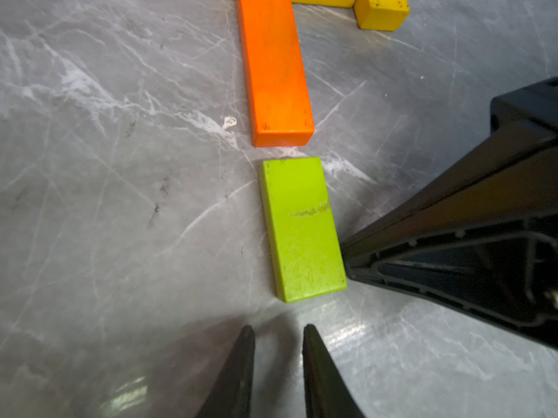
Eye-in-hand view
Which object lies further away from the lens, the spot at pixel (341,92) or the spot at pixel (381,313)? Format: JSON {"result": "spot at pixel (341,92)"}
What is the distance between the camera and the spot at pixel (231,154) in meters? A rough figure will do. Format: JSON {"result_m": 0.12}
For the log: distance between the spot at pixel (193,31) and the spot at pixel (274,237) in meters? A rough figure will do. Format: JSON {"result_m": 0.11}
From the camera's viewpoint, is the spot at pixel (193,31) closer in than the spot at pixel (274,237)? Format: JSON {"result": false}
